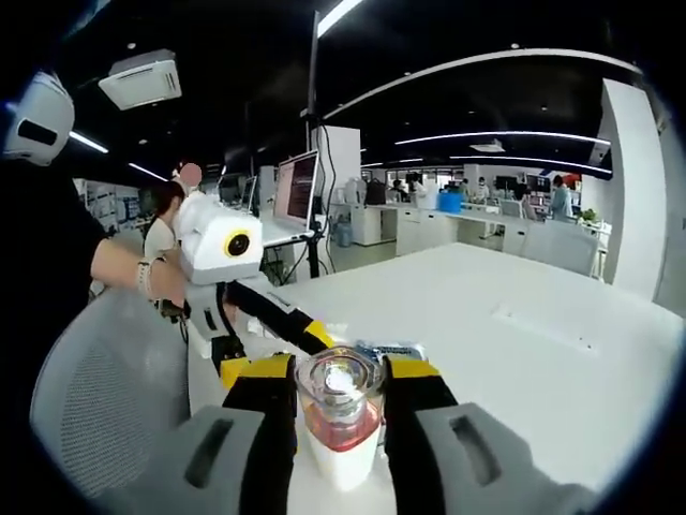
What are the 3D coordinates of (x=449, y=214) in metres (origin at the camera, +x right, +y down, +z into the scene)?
(1.256, -0.490, 2.368)

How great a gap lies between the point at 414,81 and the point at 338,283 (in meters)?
3.329

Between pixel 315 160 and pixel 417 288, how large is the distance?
44.7 cm

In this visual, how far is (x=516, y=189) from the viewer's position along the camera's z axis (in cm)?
354.9

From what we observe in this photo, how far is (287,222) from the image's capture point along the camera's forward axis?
0.741m

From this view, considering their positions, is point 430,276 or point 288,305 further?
point 430,276

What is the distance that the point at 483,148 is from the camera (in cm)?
406.0

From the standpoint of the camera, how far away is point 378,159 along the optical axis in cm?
516.9

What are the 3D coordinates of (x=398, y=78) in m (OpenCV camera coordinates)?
(0.789, -2.447, 2.329)

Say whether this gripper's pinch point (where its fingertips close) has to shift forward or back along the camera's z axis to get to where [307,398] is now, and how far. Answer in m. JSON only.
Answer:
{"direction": "back", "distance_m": 0.038}

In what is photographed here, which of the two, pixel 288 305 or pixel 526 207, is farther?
pixel 526 207

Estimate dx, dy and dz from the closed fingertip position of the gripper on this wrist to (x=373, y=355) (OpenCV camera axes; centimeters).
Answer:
(3.9, 9.9, 19.9)

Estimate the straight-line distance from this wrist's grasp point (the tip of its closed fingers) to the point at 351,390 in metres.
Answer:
0.039

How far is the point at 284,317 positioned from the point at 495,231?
4.926m

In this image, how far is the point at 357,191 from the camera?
12.640ft

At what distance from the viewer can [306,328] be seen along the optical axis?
7.53 inches

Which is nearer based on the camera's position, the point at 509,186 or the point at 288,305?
the point at 288,305

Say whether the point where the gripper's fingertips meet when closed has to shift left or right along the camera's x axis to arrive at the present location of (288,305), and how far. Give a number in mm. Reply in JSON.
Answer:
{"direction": "left", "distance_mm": 62}

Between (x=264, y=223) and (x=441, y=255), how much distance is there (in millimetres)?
703

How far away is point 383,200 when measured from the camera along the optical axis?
3739mm

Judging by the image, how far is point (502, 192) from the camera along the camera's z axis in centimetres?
384.7

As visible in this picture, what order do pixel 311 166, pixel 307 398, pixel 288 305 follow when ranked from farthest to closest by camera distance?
pixel 311 166, pixel 288 305, pixel 307 398

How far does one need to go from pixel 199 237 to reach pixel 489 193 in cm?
542.2

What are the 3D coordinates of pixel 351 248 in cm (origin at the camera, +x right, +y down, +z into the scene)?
(17.1, -13.8, 382.9)

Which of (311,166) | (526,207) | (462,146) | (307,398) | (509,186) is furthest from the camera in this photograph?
(462,146)

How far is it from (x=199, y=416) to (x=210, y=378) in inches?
11.40

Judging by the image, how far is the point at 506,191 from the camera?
3.764 metres
